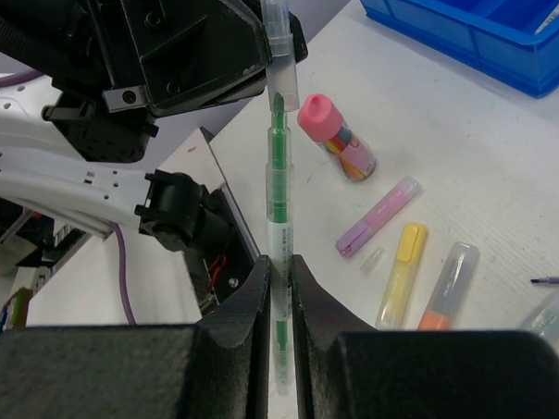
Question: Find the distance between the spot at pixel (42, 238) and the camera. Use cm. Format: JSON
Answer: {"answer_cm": 133.1}

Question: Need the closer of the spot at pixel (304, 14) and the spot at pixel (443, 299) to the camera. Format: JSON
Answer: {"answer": "spot at pixel (443, 299)"}

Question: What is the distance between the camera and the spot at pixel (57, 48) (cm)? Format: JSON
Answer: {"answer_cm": 20.5}

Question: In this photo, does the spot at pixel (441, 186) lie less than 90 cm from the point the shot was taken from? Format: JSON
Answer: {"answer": true}

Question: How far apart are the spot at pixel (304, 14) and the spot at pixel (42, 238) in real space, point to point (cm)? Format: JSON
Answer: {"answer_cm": 122.0}

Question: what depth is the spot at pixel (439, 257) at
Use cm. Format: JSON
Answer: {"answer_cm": 36.1}

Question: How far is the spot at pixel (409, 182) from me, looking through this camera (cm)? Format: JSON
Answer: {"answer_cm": 40.6}

